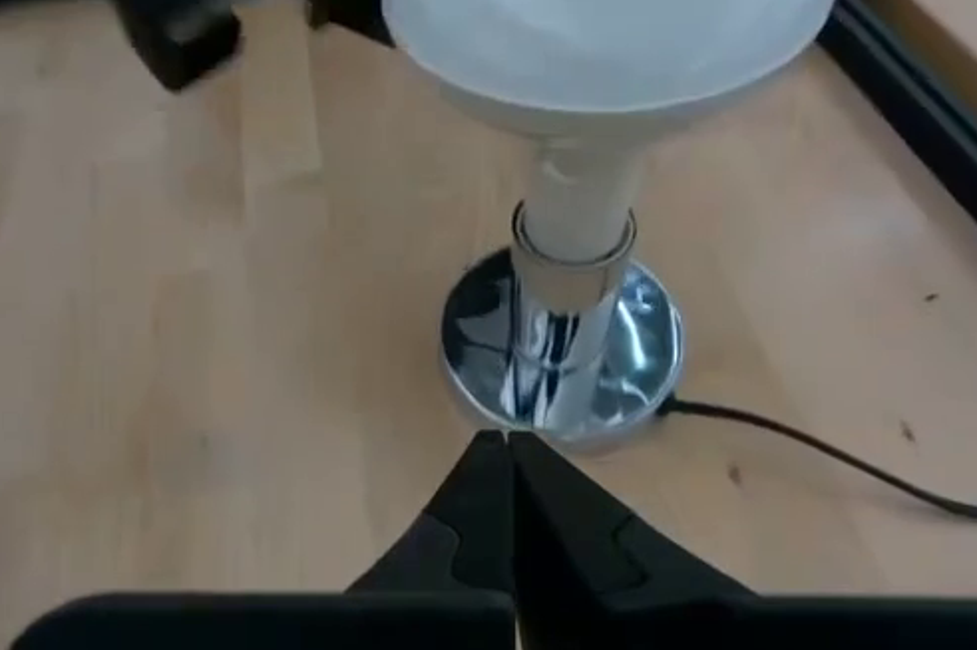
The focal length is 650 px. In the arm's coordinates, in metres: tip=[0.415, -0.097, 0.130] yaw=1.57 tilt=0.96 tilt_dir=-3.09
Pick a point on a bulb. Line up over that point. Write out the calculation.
Bulb: pixel (607, 64)
Going straight down, the gripper lands at: (499, 620)
Error right in the picture: about 0.022 m
Error up in the picture: about 0.067 m
Picture right, in the arm's axes = (cos(yaw), sin(yaw)) = (cos(1.57), sin(1.57)) = (0.001, 1.000)
Picture up, in the arm's axes = (-sin(yaw), cos(yaw)) = (-1.000, 0.001)
Move = error right * picture right + error up * picture up = 0.022 * (0.001, 1.000) + 0.067 * (-1.000, 0.001) = (-0.067, 0.022) m
New position = tip + move = (0.415, -0.097) + (-0.067, 0.022) = (0.348, -0.075) m
Length of the move = sqrt((-0.067)^2 + 0.022^2) = 0.071 m
Already lined up (within 0.02 m)? 0.071 >= 0.02, so no
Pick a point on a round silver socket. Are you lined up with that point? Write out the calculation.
Round silver socket: pixel (562, 342)
Going straight down, the gripper lands at: (499, 620)
Error right in the picture: about 0.026 m
Error up in the picture: about 0.087 m
Picture right, in the arm's axes = (cos(yaw), sin(yaw)) = (cos(1.57), sin(1.57)) = (0.001, 1.000)
Picture up, in the arm's axes = (-sin(yaw), cos(yaw)) = (-1.000, 0.001)
Move = error right * picture right + error up * picture up = 0.026 * (0.001, 1.000) + 0.087 * (-1.000, 0.001) = (-0.087, 0.026) m
New position = tip + move = (0.415, -0.097) + (-0.087, 0.026) = (0.328, -0.071) m
Length of the move = sqrt((-0.087)^2 + 0.026^2) = 0.091 m
Lined up (within 0.02 m)? 0.091 >= 0.02, so no
